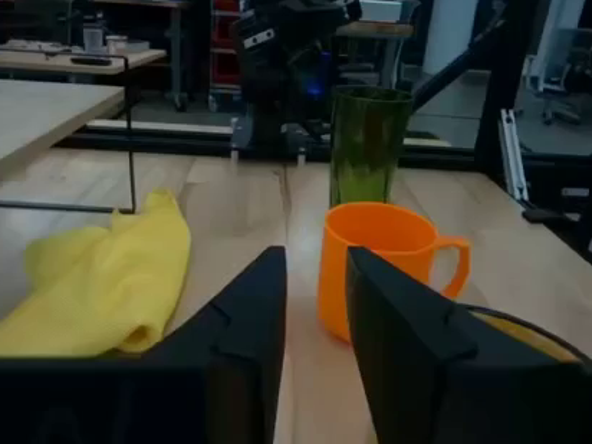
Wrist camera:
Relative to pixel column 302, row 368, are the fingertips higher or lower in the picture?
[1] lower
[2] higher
[2]
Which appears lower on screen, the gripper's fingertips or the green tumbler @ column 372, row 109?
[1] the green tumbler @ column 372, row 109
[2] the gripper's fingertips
[2]
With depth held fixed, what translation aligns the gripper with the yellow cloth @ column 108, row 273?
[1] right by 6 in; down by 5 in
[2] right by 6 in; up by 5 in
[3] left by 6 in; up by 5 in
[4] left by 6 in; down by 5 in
[4]
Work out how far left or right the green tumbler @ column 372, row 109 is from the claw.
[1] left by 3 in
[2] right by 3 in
[2]
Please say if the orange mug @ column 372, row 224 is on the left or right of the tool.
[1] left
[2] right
[2]
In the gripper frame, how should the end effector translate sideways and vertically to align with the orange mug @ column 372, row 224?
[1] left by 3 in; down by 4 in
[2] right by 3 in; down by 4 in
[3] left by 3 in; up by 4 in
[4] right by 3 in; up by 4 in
[2]
